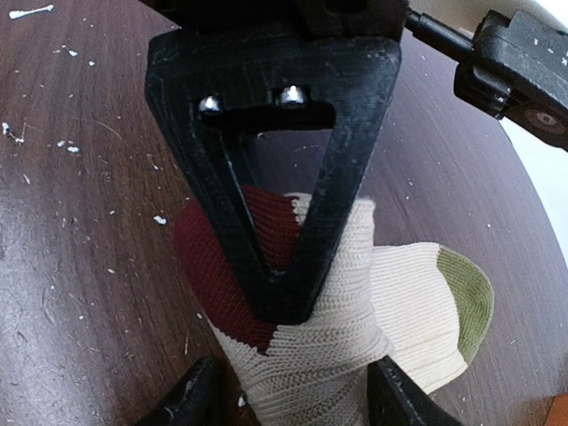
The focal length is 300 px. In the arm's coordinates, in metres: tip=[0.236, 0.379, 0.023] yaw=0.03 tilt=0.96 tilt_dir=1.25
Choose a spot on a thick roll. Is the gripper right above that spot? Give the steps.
Thick roll: at (328, 356)
Spot straight below the gripper: (292, 372)
Offset right in the image ≈ 0.003 m
Offset up in the image ≈ 0.005 m
Image right, in the arm's axes = (cos(yaw), sin(yaw)) = (cos(0.03), sin(0.03)) = (1.000, 0.030)
Image up, in the arm's axes = (-sin(yaw), cos(yaw)) = (-0.030, 1.000)
Move = offset right · image right + offset up · image up = 0.003 · (1.000, 0.030) + 0.005 · (-0.030, 1.000) = (0.003, 0.005) m
Goal = tip + move = (0.236, 0.379) + (0.003, 0.005) = (0.239, 0.384) m
Length of the move = √(0.003² + 0.005²) = 0.006 m
Lined up (within 0.02 m)? 0.006 < 0.02, so yes
